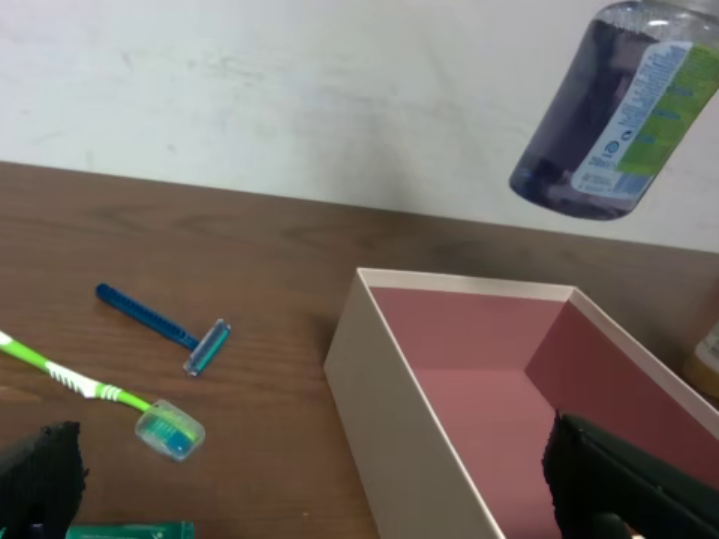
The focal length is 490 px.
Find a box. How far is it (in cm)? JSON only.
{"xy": [466, 354], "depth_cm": 40.4}
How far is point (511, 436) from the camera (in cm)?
36.1
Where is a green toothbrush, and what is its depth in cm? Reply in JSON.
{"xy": [170, 431], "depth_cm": 28.8}
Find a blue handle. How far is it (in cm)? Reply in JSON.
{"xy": [173, 331], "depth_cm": 36.6}
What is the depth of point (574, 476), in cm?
8.4
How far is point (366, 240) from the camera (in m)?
0.587
